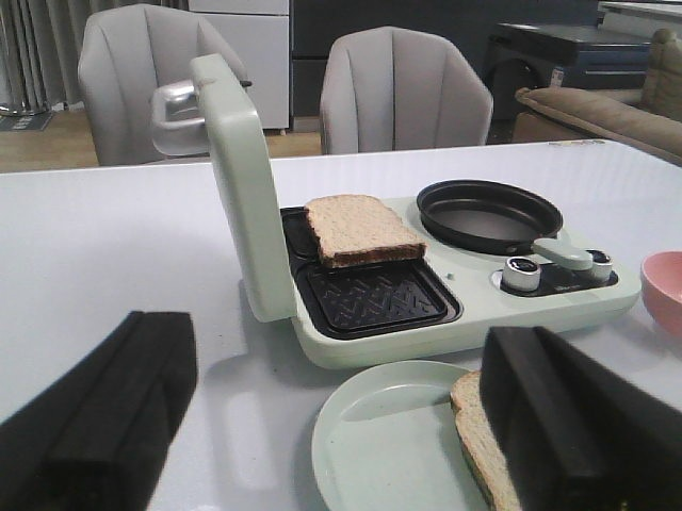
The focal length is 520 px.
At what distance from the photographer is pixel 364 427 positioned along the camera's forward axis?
413 millimetres

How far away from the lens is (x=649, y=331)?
54.5 cm

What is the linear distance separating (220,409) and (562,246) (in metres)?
0.340

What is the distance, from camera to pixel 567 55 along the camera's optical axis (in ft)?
6.541

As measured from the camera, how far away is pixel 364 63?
1.402 m

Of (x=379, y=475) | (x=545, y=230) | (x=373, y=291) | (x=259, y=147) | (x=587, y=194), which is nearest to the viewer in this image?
(x=259, y=147)

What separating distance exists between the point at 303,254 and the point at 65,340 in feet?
0.768

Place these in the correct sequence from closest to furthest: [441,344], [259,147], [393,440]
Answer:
[259,147], [393,440], [441,344]

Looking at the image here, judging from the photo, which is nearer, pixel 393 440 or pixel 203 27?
pixel 393 440

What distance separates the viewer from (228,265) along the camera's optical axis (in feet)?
2.024

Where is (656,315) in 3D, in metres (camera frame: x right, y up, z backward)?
(0.307, -0.080, -0.518)

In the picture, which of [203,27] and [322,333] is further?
[203,27]

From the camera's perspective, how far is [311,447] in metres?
0.375

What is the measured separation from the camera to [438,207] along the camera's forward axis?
0.653 meters

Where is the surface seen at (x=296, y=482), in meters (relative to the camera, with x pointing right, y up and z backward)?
(-0.032, -0.175, -0.372)

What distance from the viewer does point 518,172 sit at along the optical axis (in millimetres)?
938

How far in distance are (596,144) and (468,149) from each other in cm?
29.3

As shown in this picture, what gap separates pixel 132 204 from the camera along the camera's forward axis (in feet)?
2.445

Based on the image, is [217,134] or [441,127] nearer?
[217,134]

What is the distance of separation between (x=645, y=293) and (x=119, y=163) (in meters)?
1.426

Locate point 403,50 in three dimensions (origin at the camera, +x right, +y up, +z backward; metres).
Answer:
(0.169, 0.501, -1.443)

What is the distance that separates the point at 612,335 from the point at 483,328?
169 mm

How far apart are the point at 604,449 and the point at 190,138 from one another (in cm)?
32.8
